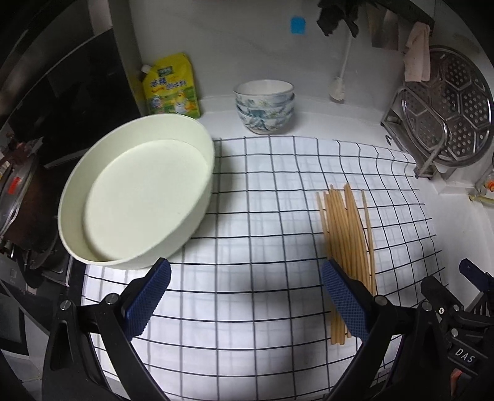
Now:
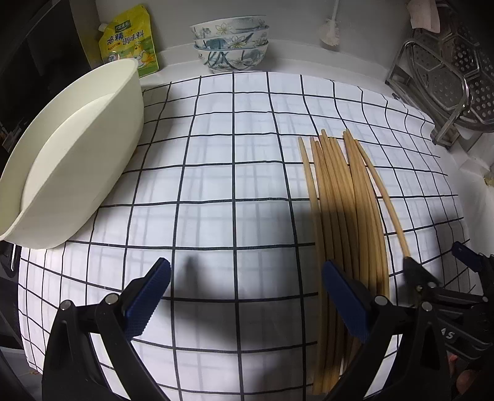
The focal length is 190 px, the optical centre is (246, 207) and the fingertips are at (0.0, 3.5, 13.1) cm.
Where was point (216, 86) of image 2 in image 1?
[257, 147]
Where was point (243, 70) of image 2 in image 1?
[275, 133]
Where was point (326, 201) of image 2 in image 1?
[332, 233]
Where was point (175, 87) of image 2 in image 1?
[226, 144]
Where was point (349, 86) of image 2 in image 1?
[350, 145]
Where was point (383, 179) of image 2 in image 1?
[369, 215]
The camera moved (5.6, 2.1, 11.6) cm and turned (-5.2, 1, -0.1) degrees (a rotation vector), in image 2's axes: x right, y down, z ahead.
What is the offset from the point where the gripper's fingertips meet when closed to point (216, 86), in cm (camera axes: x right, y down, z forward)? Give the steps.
Same point in image 1: (257, 147)
Lens distortion: too large to triangulate
Estimated depth ≈ 21.5 cm
Right of the camera ≈ -4.1 cm
Down from the camera ≈ -16.3 cm
From the fingertips = (right, down, depth) - fingertips = (-4.1, -16.3, 21.5) - (0.0, 3.5, 13.1) = (-4.1, -19.8, 8.4) cm
Between the fingers? no
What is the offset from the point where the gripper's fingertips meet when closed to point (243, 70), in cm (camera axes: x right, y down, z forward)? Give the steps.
Same point in image 1: (275, 133)
Lens distortion: too large to triangulate
Estimated depth ≈ 23.4 cm
Right of the camera ≈ -0.5 cm
Down from the camera ≈ -20.9 cm
From the fingertips = (right, down, depth) - fingertips = (-0.5, -20.9, 23.4) - (0.0, 3.5, 13.1) = (-0.5, -24.4, 10.3) cm
Between the fingers? no
